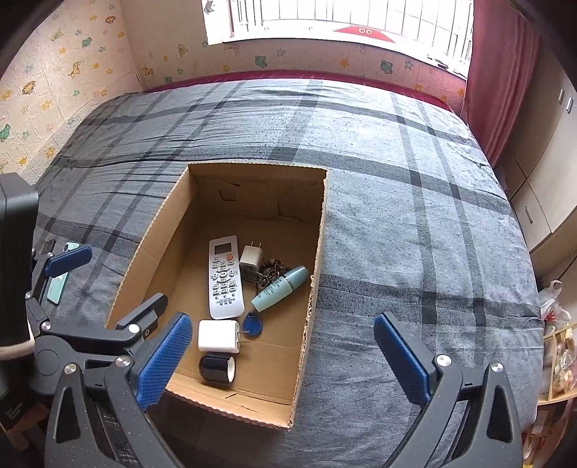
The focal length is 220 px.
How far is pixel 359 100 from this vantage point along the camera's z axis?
600 mm

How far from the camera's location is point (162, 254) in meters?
0.267

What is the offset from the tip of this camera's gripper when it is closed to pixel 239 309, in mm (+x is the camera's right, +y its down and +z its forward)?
(-59, 40, 145)

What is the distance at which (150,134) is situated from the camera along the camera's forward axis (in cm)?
59.5

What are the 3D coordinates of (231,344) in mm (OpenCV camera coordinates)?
(-64, 114, 246)

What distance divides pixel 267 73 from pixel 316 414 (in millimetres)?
1352

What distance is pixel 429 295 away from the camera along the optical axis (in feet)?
0.944

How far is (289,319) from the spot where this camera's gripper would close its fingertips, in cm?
16.9

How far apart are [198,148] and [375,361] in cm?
60.9

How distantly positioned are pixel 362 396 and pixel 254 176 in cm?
33.5

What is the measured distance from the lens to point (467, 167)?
1.454ft

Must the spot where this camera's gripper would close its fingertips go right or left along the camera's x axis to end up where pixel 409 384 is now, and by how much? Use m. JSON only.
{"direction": "right", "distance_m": 0.049}

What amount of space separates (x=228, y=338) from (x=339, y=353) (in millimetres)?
143

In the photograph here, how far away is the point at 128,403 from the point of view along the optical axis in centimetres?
4.3

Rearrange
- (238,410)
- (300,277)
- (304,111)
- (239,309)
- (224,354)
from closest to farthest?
(238,410) → (224,354) → (239,309) → (300,277) → (304,111)

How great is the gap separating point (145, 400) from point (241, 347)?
0.229m

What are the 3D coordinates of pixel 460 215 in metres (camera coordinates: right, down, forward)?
(0.379, -0.076, 0.363)

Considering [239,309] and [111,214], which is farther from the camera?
[111,214]

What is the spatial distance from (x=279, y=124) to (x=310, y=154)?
17.0 cm

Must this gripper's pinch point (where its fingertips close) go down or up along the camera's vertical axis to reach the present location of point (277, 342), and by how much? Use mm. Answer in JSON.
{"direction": "down", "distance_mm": 85}

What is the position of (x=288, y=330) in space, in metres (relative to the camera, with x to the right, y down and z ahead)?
(0.005, 0.106, 0.280)

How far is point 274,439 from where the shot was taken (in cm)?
20.1

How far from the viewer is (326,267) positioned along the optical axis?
0.324 m

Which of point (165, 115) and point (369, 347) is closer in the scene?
point (369, 347)

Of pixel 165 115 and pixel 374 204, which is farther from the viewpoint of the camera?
pixel 165 115

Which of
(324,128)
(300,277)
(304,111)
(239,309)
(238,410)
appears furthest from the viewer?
(304,111)

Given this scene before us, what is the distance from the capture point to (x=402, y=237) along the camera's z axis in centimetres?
34.4
